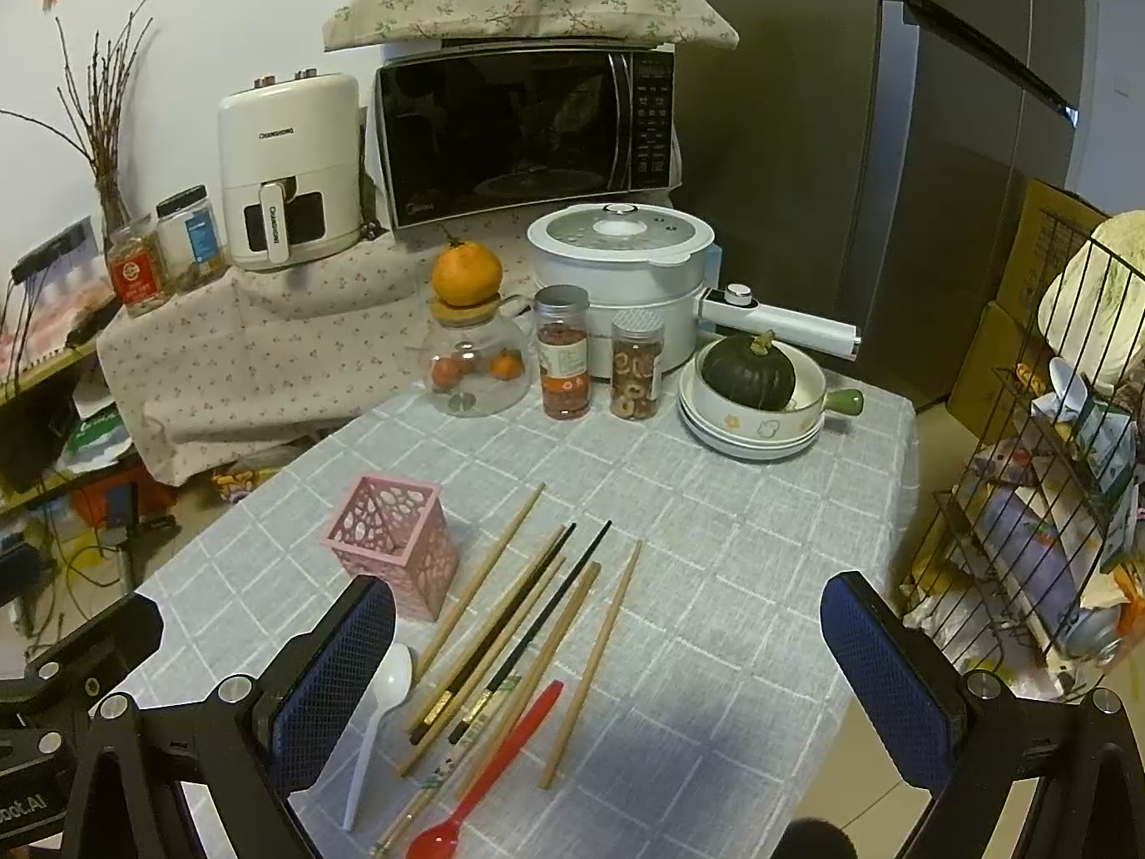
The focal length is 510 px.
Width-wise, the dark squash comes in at 10 cm.
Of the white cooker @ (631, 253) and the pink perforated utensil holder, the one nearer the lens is the pink perforated utensil holder.
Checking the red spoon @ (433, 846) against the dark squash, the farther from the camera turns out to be the dark squash.
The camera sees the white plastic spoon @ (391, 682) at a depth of 34 cm.
